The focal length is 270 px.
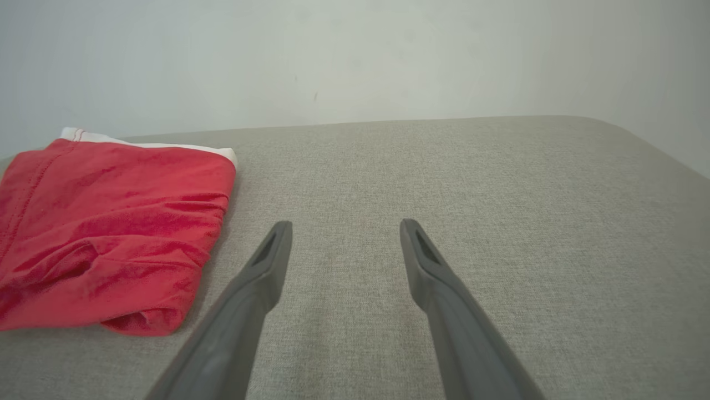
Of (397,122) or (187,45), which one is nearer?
(397,122)

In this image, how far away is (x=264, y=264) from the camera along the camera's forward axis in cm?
8.9

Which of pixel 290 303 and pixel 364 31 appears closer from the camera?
pixel 290 303

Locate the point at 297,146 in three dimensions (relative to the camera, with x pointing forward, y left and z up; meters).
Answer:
(0.339, 0.075, 0.094)

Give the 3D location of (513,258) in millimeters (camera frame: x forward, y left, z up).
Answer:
(184, -107, -25)

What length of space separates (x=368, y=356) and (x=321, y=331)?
0.030 metres

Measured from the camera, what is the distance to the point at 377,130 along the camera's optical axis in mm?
378

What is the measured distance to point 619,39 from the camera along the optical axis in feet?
1.529

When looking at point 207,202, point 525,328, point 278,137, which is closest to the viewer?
point 525,328

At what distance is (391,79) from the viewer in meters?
0.540

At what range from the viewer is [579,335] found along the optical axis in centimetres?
14.6

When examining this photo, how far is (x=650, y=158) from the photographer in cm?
28.7

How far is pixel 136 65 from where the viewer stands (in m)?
0.543

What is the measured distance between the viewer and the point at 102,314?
0.144 meters

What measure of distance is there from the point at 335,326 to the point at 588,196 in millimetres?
239

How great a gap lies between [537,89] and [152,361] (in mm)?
700

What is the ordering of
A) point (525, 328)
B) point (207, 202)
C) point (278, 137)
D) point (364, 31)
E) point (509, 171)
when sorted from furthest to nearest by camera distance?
point (364, 31) > point (278, 137) > point (509, 171) > point (207, 202) > point (525, 328)

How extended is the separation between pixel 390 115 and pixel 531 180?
39.4 centimetres

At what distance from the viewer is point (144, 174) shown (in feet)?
0.701

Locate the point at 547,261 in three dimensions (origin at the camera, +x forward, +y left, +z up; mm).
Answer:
(180, -128, -27)

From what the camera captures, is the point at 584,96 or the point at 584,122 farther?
the point at 584,96

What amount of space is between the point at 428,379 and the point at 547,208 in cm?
17.1

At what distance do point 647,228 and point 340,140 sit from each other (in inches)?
11.94
